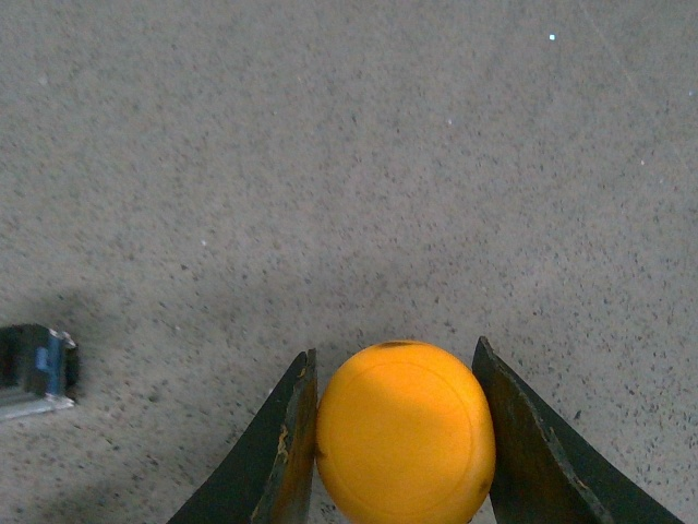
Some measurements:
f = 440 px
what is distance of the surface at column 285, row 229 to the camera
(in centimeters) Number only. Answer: 23.9
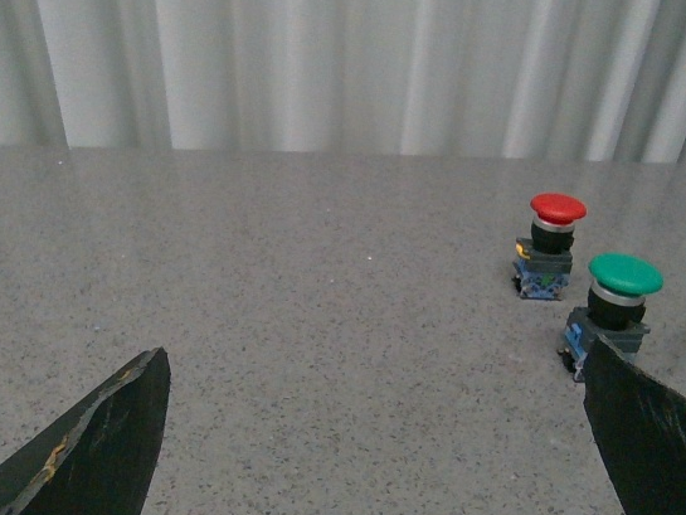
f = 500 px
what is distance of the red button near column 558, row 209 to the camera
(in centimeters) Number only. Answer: 35.5
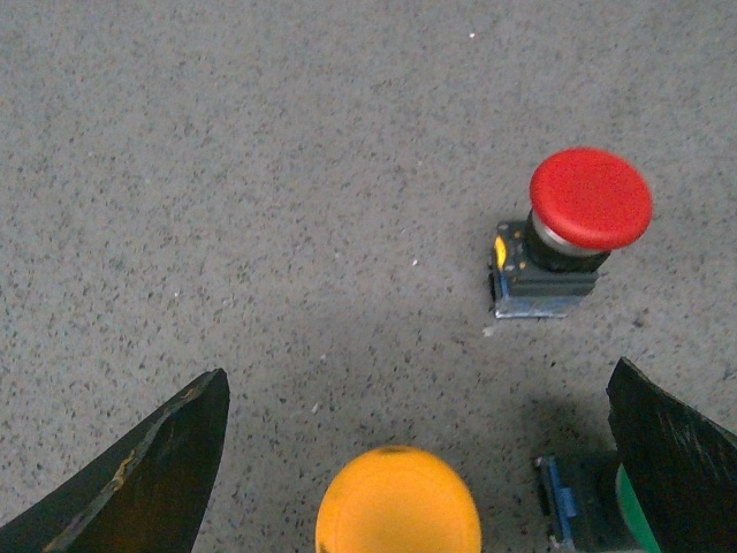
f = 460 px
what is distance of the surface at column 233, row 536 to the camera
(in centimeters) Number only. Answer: 16.7
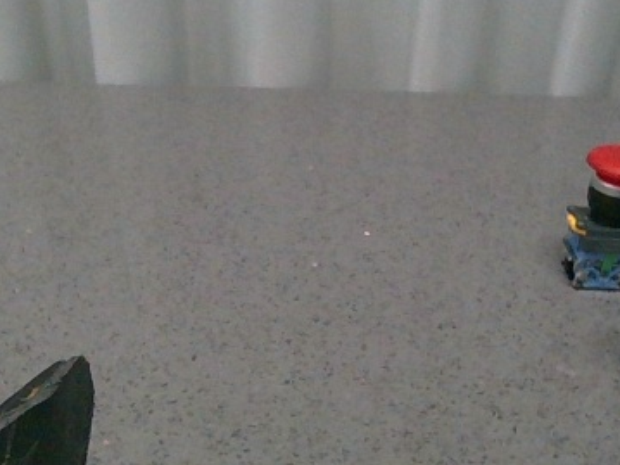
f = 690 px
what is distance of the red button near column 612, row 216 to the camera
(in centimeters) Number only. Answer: 36.7
